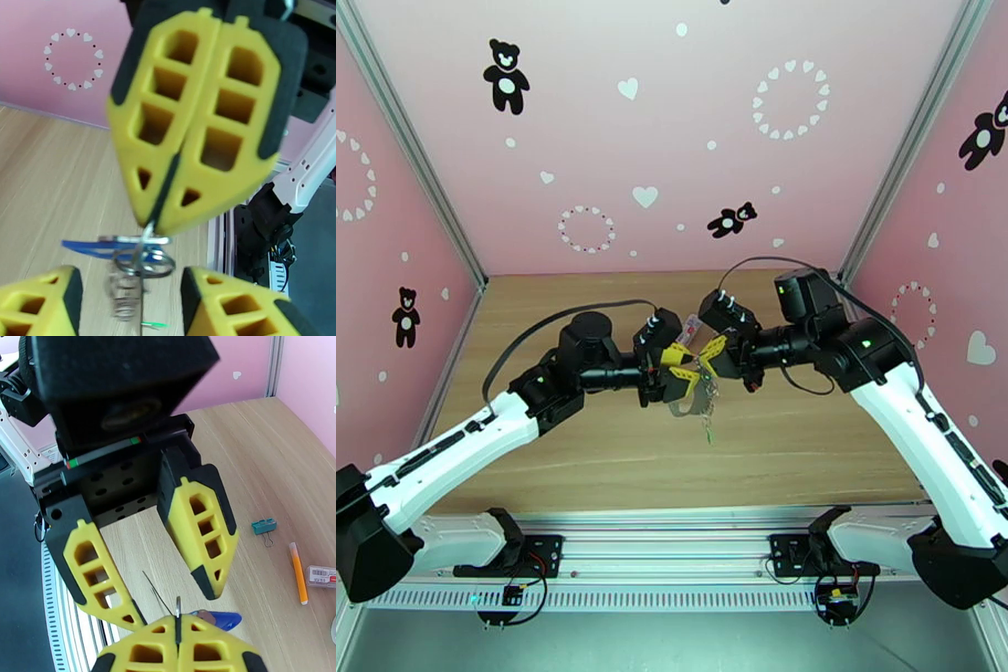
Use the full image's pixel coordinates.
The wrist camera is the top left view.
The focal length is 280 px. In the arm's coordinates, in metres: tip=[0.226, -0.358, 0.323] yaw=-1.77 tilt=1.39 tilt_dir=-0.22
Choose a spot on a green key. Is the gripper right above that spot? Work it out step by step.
Green key: pixel (151, 325)
Where the gripper would land: (137, 277)
Error right in the picture ≈ 0.068 m
Error up in the picture ≈ 0.058 m (measured in the arm's xy plane; from this camera angle, the point appears below the landing spot)
Picture right, in the arm's axes = (cos(yaw), sin(yaw)) = (cos(-1.77), sin(-1.77)) = (-0.198, -0.980)
Picture up, in the arm's axes = (-sin(yaw), cos(yaw)) = (0.980, -0.198)
Move = error right · picture right + error up · picture up = 0.068 · (-0.198, -0.980) + 0.058 · (0.980, -0.198) = (0.043, -0.078) m
New position = tip + move = (0.226, -0.358) + (0.043, -0.078) = (0.269, -0.436) m
Distance to move = √(0.043² + (-0.078)²) = 0.089 m
Lined up (within 0.02 m)? 0.089 ≥ 0.02, so no
